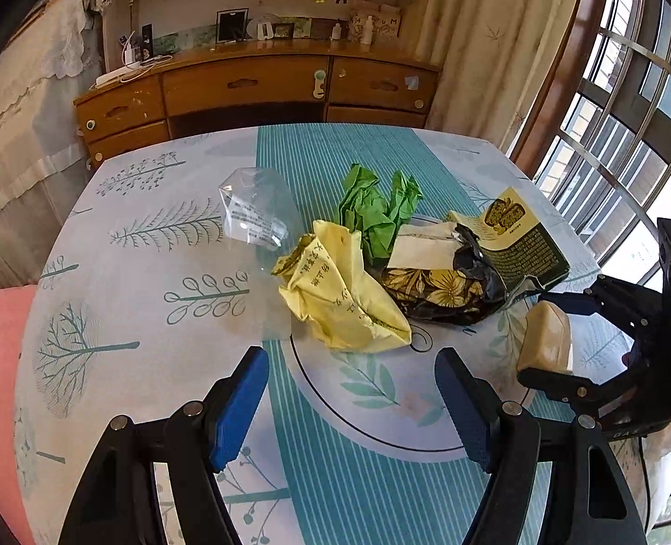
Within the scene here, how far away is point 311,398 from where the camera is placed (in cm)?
15.5

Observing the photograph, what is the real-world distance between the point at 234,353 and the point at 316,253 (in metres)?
0.091

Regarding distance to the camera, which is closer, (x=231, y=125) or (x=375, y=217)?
(x=375, y=217)

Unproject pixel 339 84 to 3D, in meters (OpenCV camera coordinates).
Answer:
(0.005, -0.579, 0.730)

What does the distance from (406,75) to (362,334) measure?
906 mm

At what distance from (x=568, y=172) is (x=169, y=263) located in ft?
3.155

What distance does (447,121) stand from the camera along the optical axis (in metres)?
0.748

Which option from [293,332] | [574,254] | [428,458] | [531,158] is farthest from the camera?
[531,158]

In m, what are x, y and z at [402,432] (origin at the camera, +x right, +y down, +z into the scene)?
(0.039, 0.095, 0.146)

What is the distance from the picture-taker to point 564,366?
134 mm

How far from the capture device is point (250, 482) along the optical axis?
12.0 cm

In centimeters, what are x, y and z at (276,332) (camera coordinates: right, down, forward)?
(-3.9, 3.9, 17.9)

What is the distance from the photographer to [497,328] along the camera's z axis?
19.7 centimetres

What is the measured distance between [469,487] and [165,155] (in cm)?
47.4

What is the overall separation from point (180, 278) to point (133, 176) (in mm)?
210

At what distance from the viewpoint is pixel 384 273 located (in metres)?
0.179

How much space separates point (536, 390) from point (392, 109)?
0.927m

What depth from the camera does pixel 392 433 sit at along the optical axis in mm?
145

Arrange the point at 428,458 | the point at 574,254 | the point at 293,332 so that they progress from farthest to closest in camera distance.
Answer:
the point at 574,254
the point at 293,332
the point at 428,458

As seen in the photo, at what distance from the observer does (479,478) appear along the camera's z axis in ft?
0.414

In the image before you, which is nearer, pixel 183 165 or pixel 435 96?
pixel 183 165

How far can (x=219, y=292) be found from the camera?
196 millimetres

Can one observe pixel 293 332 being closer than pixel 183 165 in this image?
Yes
